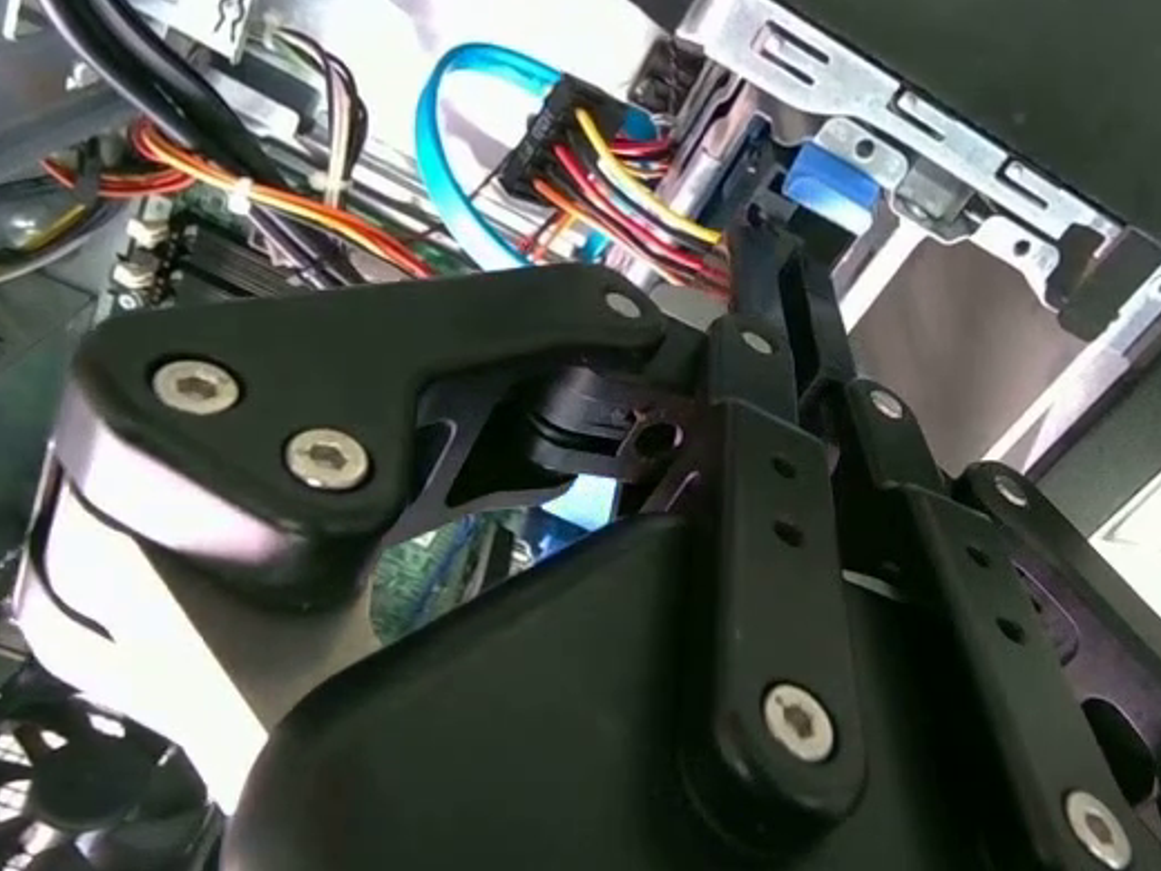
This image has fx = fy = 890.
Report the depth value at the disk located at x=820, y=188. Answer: It's roughly 15 cm from the lens.
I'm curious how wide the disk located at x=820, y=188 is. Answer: Just about 1 cm.
